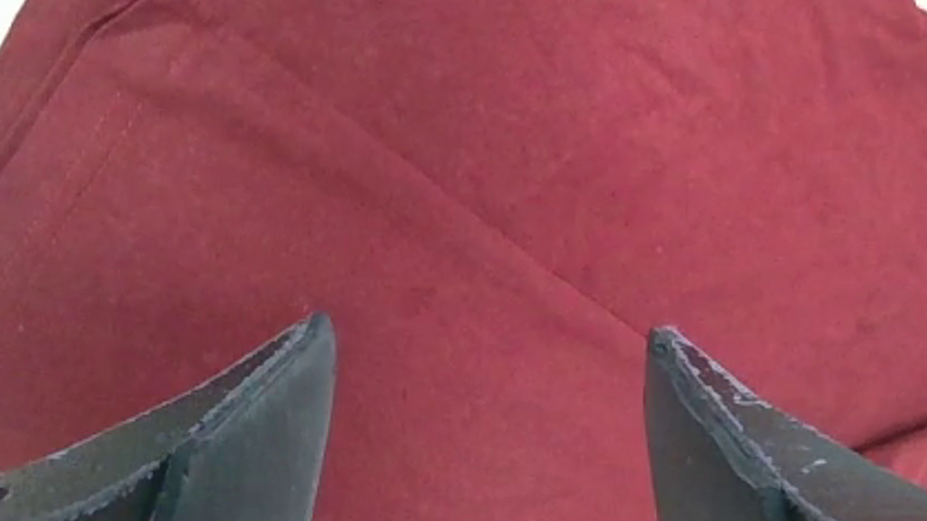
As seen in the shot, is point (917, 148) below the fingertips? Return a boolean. false
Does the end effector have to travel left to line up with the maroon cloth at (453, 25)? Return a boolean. true
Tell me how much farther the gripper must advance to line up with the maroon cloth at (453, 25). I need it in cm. 16.1 centimeters
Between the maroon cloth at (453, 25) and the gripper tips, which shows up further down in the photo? the gripper tips
